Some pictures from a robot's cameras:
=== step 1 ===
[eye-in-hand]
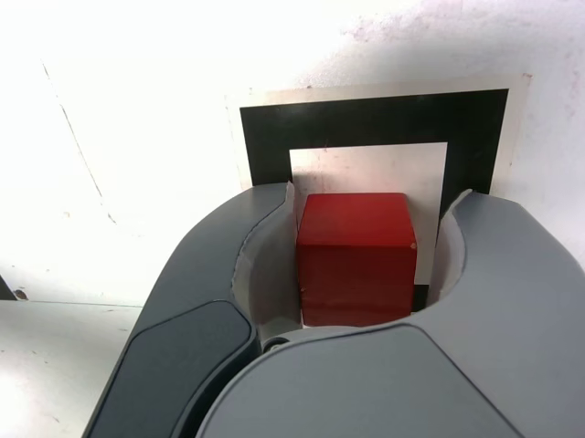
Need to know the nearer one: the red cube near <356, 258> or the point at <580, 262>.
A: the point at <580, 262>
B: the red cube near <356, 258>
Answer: B: the red cube near <356, 258>
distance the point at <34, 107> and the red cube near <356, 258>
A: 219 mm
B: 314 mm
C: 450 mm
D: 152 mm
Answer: D: 152 mm
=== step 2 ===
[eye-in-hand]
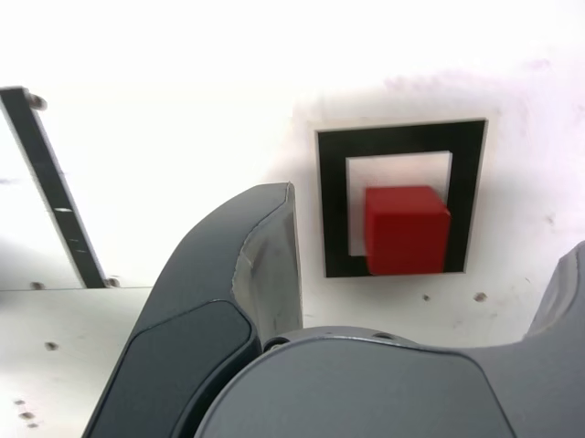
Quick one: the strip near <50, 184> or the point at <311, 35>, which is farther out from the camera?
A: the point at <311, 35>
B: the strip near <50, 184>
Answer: B: the strip near <50, 184>
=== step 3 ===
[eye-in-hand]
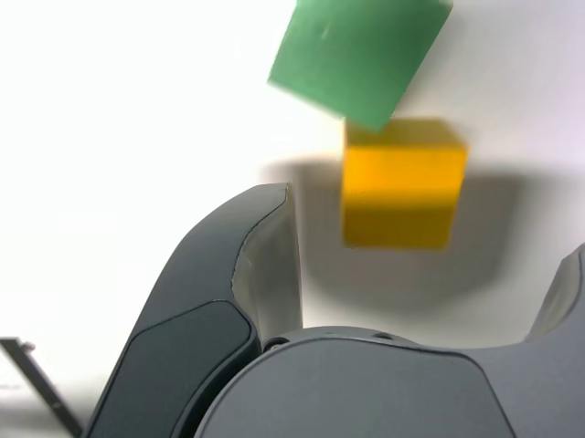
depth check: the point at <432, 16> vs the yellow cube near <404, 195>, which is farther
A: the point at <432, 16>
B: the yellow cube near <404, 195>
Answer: B: the yellow cube near <404, 195>
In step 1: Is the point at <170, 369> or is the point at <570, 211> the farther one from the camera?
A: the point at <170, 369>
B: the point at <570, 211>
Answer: B: the point at <570, 211>
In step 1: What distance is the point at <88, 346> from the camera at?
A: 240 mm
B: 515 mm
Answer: A: 240 mm
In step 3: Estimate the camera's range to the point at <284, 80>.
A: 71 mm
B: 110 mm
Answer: B: 110 mm
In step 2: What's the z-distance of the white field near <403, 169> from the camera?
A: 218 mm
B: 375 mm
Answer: A: 218 mm
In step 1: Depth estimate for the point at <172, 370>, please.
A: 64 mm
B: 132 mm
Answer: A: 64 mm
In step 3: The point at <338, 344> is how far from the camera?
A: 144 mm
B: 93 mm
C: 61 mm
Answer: C: 61 mm
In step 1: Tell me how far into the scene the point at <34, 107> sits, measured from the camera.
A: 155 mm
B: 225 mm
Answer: A: 155 mm
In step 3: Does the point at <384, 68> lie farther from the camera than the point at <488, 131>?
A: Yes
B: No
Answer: B: No
